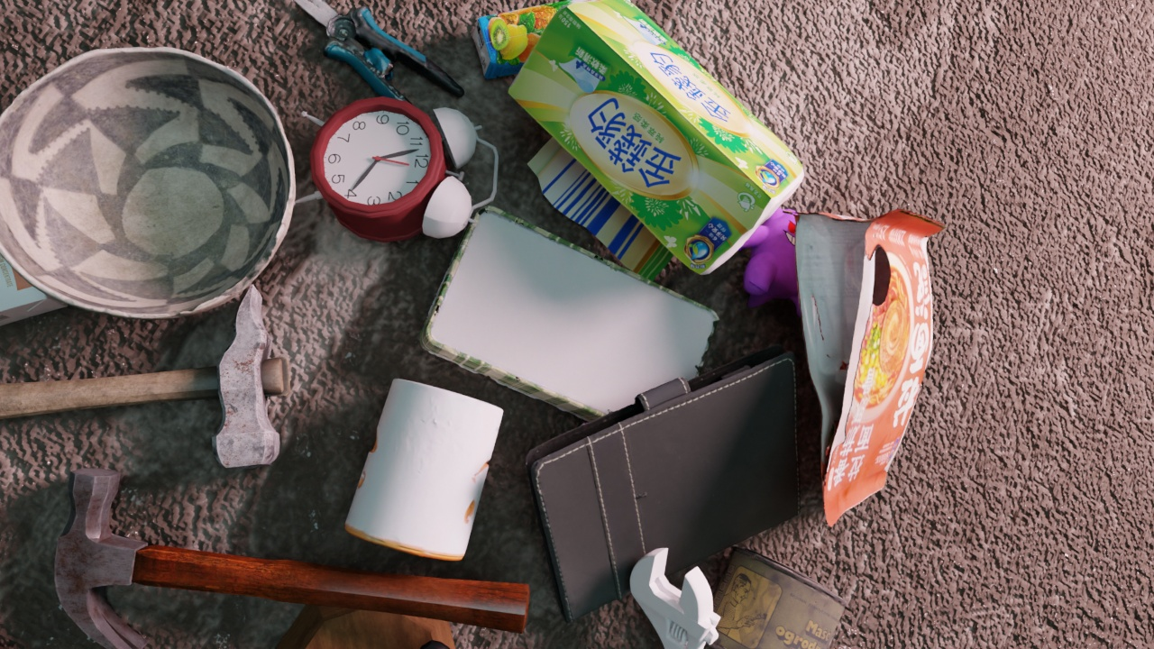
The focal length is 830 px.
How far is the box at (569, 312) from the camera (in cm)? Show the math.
Edge pixels: (452, 263), (697, 374)
Physical span ≈ 20.1 cm
Apparent span = sqrt((697 - 452)^2 + (374 - 263)^2) = 269 px
Distance from the camera = focal length * physical span / apparent span = 830 * 20.1 / 269 = 62.0 cm
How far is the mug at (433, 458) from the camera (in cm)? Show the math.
Edge pixels: (447, 389), (401, 551)
Physical span ≈ 11.5 cm
Apparent span = sqrt((447 - 401)^2 + (551 - 389)^2) = 168 px
Distance from the camera = focal length * physical span / apparent span = 830 * 11.5 / 168 = 56.8 cm
